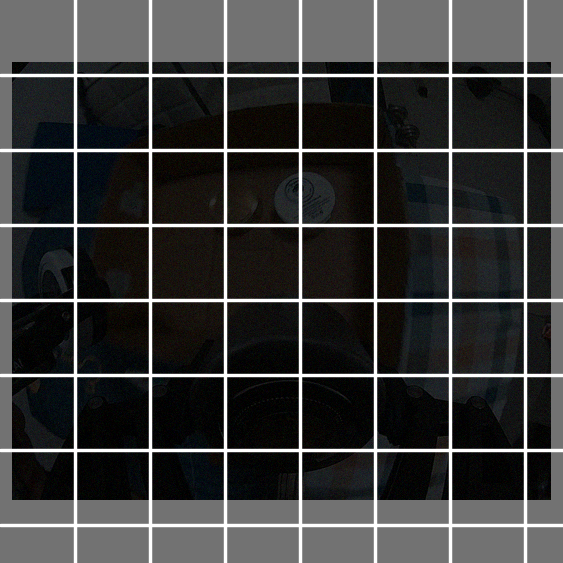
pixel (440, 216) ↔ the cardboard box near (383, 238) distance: 0.124 meters
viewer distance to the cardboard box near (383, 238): 0.219 meters
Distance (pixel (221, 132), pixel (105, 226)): 0.192 meters
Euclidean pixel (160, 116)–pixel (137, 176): 0.630 meters
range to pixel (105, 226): 0.241 meters
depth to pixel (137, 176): 0.280 meters
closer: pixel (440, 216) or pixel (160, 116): pixel (440, 216)
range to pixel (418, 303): 0.253 meters
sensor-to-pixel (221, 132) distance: 0.230 meters
